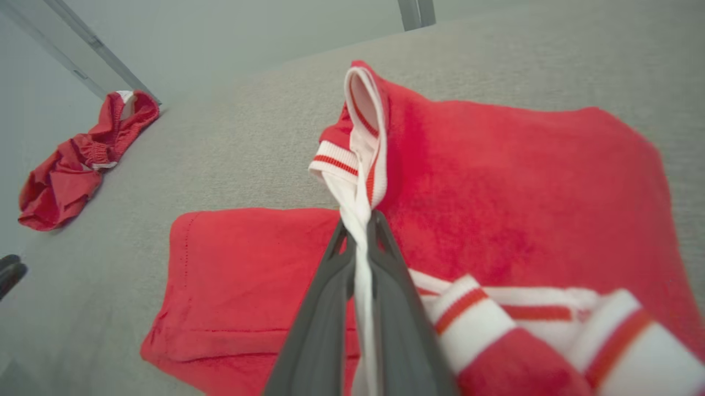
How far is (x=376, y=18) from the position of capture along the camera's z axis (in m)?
0.559

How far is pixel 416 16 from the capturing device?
0.543 metres

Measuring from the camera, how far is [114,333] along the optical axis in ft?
0.679

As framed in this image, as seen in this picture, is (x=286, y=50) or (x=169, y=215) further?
(x=286, y=50)

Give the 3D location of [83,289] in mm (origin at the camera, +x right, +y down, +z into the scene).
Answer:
(-259, 89, 252)

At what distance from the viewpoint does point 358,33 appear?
0.591m

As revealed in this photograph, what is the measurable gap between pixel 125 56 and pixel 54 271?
0.811m

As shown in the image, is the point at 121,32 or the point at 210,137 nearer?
the point at 210,137

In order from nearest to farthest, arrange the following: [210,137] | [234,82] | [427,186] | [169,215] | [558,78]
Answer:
[427,186], [558,78], [169,215], [210,137], [234,82]

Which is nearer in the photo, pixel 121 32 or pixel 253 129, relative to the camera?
pixel 253 129

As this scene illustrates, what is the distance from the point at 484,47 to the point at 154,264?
35.3 cm

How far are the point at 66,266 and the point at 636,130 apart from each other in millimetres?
517

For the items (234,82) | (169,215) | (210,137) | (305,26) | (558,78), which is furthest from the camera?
(305,26)

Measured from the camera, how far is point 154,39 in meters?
0.723

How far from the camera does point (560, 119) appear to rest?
5.98 inches

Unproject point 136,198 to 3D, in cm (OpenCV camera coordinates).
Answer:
(-24.7, 0.2, 30.7)

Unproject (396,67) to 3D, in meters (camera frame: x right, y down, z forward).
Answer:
(0.046, -0.132, 0.274)

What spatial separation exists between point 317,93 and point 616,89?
0.251 metres

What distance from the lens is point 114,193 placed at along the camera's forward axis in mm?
342

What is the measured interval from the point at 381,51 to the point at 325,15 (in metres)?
0.356

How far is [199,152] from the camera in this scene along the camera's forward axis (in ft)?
1.035

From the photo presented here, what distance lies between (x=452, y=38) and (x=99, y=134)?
528mm

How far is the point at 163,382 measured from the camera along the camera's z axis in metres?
0.168
